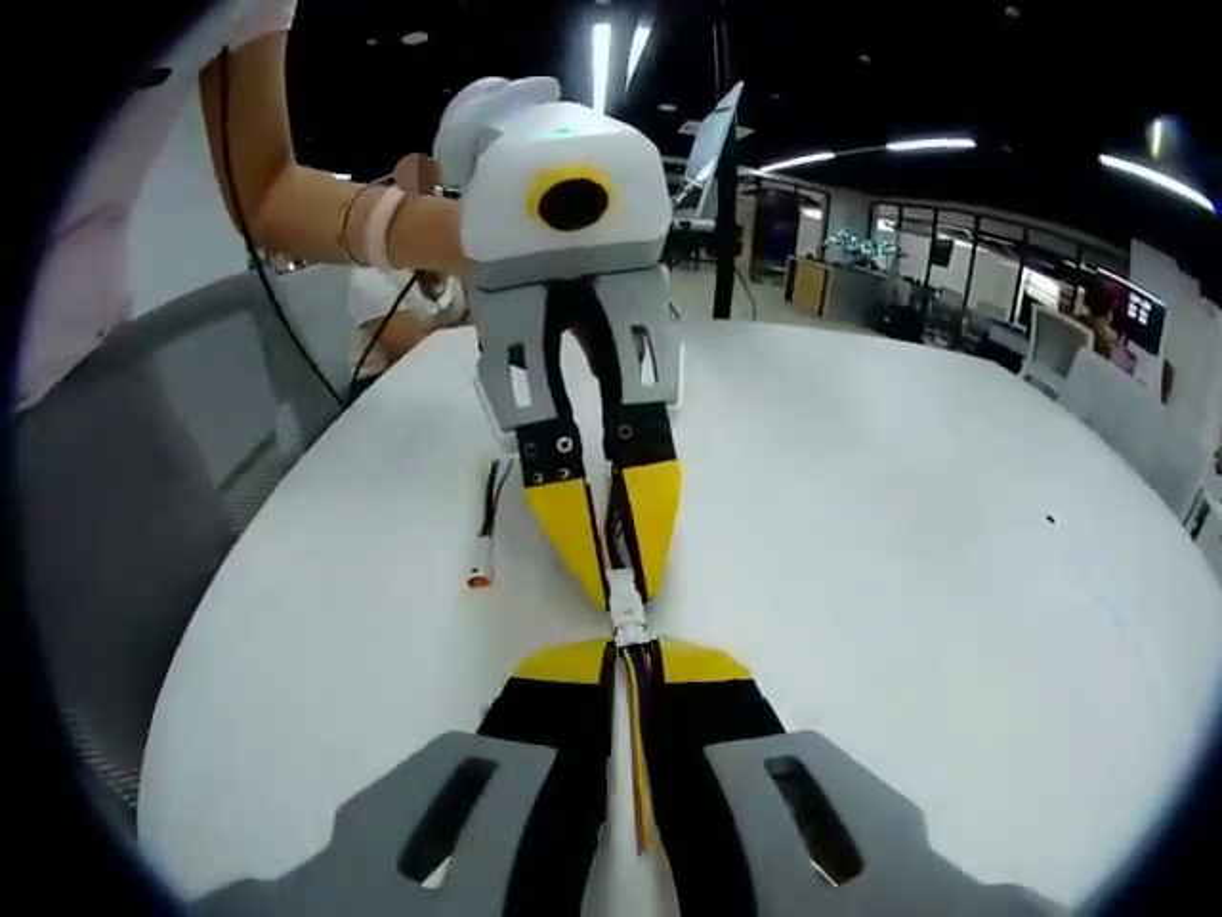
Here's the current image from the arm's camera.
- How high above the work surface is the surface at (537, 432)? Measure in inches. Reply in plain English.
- Measured up from the work surface, the surface at (537, 432) is at 2.7 inches.
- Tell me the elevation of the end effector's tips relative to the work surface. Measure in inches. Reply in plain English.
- The tool tip's height over the work surface is 0.8 inches.
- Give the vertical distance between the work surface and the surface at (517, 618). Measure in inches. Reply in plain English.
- Relative to the work surface, the height of the surface at (517, 618) is 0.0 inches.
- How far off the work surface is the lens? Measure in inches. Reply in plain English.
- The lens's height over the work surface is 5.3 inches.
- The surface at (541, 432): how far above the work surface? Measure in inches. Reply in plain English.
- Measured up from the work surface, the surface at (541, 432) is at 2.7 inches.
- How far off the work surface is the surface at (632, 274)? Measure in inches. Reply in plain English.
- The surface at (632, 274) is 4.6 inches above the work surface.
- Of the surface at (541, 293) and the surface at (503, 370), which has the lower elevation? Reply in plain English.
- Of the surface at (541, 293) and the surface at (503, 370), the surface at (503, 370) is lower.
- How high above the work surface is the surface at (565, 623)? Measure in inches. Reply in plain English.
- Relative to the work surface, the height of the surface at (565, 623) is 0.0 inches.
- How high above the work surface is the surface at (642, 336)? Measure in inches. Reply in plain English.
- The surface at (642, 336) is 3.7 inches above the work surface.
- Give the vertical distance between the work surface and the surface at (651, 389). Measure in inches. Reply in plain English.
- Relative to the work surface, the height of the surface at (651, 389) is 3.1 inches.
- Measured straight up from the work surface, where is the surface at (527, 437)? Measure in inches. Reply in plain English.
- Relative to the work surface, the height of the surface at (527, 437) is 2.6 inches.
